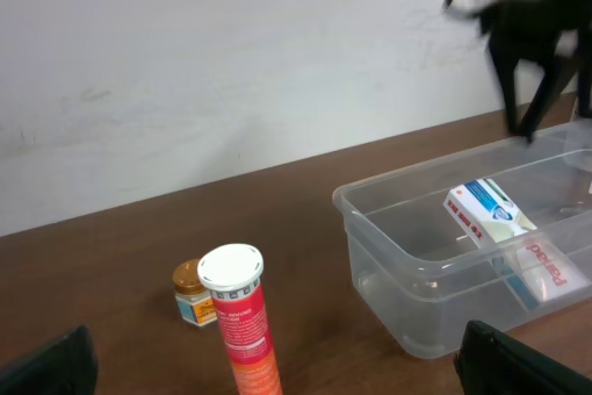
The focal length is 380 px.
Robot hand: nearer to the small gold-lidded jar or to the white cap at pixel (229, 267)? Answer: The white cap is the closer one.
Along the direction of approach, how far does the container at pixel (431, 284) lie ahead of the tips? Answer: 127 millimetres.
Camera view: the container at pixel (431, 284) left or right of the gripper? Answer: Right, no doubt.
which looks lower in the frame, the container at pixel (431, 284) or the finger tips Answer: In the frame, the finger tips appear lower than the container at pixel (431, 284).
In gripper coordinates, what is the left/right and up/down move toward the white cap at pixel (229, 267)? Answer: Shift 24 millimetres to the left and 34 millimetres down.
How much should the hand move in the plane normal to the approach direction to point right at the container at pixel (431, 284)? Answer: The alignment correction needed for the container at pixel (431, 284) in the gripper's frame is 98 millimetres to the right and 78 millimetres down.
